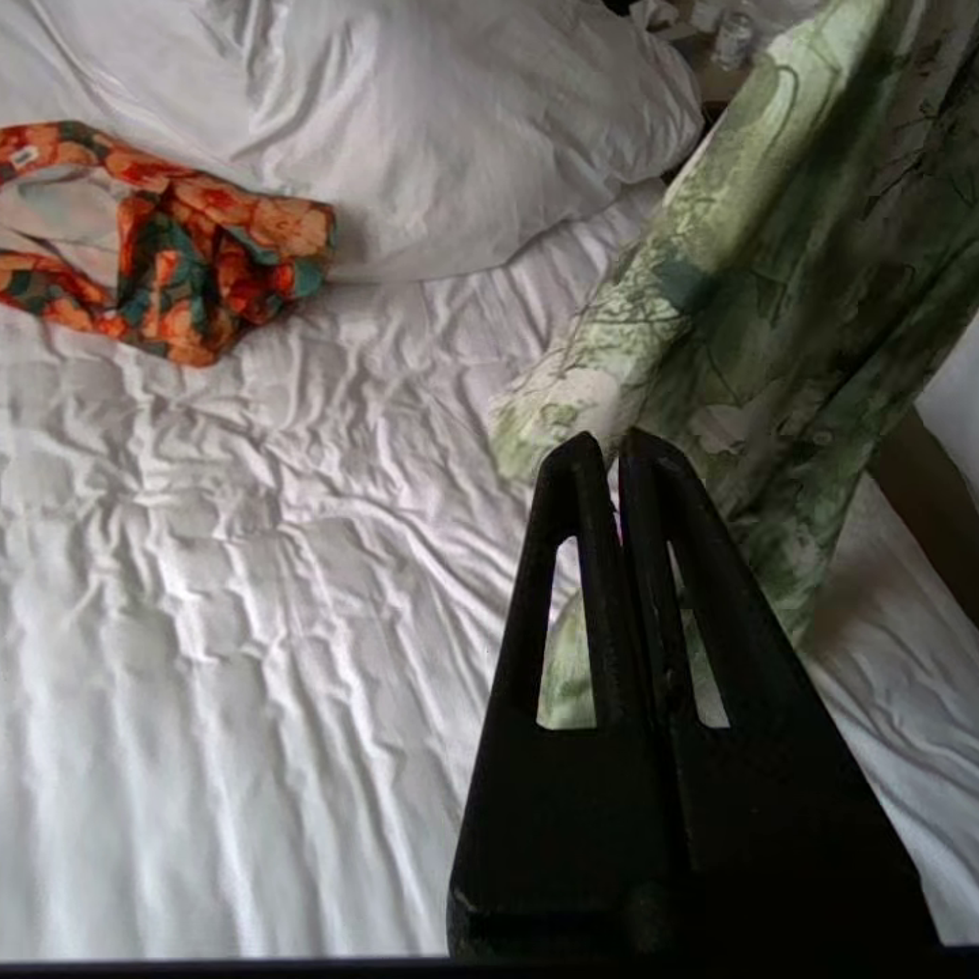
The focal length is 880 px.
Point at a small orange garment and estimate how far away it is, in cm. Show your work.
Pixel: (131, 237)
Endpoints: (96, 333), (155, 156)
Size in the image = √((155 − 96)² + (333 − 156)²) = 187 px
Real size ≈ 21.1 cm
Distance = focal length × real size ÷ size in the image = 880 × 21.1 ÷ 187 = 99.3 cm
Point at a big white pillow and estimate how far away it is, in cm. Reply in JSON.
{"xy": [423, 124], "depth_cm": 104.2}
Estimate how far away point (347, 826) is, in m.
0.70
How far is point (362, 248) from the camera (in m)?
1.07
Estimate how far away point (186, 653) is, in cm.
76.9
